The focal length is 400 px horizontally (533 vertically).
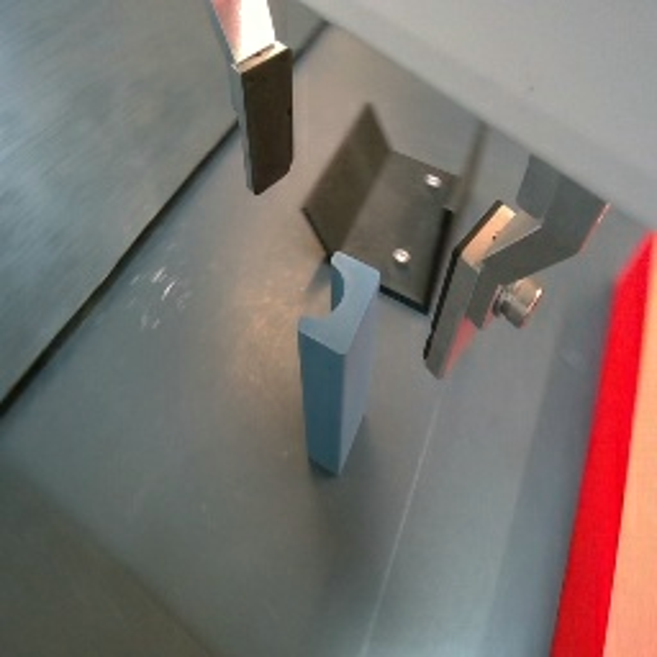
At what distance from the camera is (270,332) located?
0.290m

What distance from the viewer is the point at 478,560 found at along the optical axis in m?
0.220

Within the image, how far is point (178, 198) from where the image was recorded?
353 mm

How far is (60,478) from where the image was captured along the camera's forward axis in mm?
243

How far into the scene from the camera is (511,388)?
0.268 meters

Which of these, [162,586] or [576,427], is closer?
[162,586]

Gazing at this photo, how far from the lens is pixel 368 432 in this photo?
25.5cm

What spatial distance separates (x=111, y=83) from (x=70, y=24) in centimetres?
3.9

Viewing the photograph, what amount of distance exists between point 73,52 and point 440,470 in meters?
0.349

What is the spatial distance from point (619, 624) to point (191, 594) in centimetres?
19.9

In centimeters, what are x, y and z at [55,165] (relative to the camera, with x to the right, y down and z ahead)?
(-19.2, -9.0, 28.8)

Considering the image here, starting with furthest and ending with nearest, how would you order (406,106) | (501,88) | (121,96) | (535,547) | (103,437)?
(406,106), (121,96), (103,437), (535,547), (501,88)

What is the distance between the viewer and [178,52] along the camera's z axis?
0.358 metres

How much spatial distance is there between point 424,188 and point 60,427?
0.306 m

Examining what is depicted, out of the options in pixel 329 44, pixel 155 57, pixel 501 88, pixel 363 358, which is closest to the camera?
pixel 501 88

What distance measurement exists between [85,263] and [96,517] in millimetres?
140

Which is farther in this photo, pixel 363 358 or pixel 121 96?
pixel 121 96

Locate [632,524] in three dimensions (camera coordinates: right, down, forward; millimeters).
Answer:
(140, 66, 180)

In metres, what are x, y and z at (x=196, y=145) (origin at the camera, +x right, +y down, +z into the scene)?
(-0.112, -0.125, 0.359)

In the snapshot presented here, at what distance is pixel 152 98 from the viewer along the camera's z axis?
1.110ft

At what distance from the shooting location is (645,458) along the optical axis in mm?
193

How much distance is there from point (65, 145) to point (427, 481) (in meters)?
0.309

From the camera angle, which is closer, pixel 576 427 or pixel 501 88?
pixel 501 88
